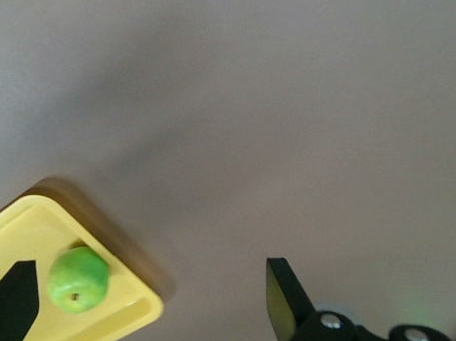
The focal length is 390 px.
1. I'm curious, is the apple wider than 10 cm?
no
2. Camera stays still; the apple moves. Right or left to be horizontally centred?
right
